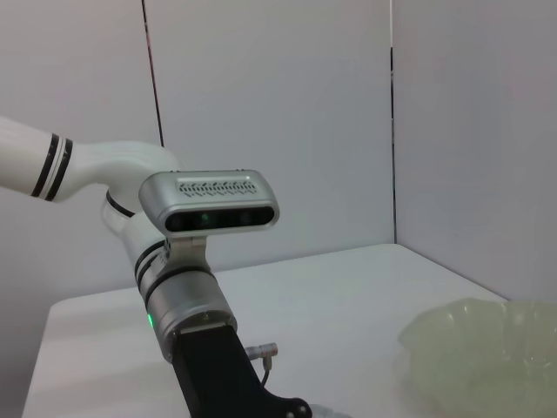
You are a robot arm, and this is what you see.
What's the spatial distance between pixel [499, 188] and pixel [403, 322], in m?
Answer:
0.218 m
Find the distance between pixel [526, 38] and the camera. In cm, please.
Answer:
61.5 cm
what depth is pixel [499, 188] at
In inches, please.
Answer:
27.5 in
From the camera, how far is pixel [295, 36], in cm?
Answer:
85.4 cm
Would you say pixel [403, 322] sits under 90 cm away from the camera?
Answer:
yes
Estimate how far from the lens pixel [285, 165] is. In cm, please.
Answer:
90.0 cm
